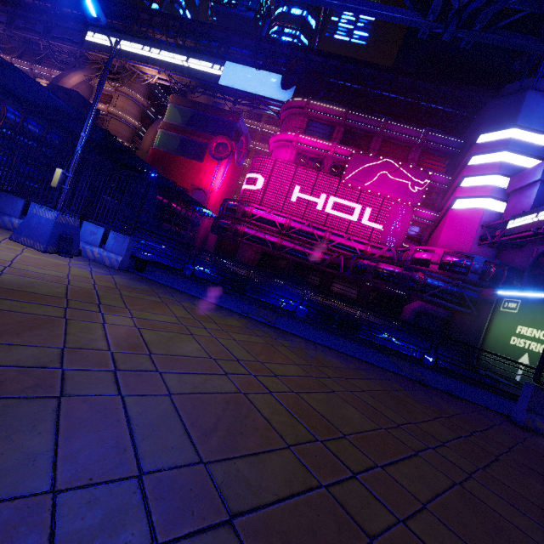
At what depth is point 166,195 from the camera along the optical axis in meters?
33.1

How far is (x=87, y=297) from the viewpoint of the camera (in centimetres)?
464

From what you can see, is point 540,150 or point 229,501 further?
point 540,150

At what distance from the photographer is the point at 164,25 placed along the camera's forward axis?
145ft

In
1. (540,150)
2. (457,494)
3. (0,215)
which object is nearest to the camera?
(457,494)

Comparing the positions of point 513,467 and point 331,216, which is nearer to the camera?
point 513,467

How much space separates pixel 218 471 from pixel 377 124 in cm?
4053

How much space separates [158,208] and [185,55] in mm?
29847

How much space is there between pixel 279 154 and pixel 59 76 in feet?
141

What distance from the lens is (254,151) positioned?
219 feet

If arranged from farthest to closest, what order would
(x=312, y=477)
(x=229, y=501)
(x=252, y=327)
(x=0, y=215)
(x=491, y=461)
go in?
(x=0, y=215)
(x=252, y=327)
(x=491, y=461)
(x=312, y=477)
(x=229, y=501)

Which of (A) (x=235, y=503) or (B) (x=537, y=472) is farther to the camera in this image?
(B) (x=537, y=472)

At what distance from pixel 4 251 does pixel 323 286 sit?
32.1 metres

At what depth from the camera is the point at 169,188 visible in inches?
1169

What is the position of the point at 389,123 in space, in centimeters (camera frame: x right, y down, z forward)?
(1473, -1856, 3403)

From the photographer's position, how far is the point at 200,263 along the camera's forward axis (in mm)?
24109

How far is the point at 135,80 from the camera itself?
52.3 m

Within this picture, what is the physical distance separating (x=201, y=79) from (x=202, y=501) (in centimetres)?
5629

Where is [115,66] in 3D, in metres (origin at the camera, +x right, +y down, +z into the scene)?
(-28.83, -37.73, 50.00)

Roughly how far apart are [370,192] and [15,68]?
31.5m

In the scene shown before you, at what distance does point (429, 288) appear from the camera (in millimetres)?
22719

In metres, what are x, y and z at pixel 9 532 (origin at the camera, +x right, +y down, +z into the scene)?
(-1.17, 1.17, 1.22)

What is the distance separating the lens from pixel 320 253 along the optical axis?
32250mm
